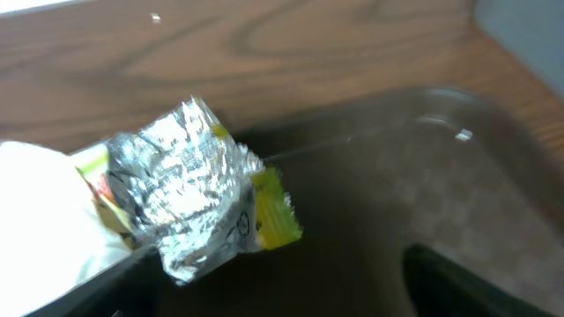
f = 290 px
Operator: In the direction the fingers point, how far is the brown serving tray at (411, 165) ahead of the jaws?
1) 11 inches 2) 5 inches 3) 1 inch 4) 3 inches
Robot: 4
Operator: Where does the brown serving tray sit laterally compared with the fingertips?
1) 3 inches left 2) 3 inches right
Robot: 2
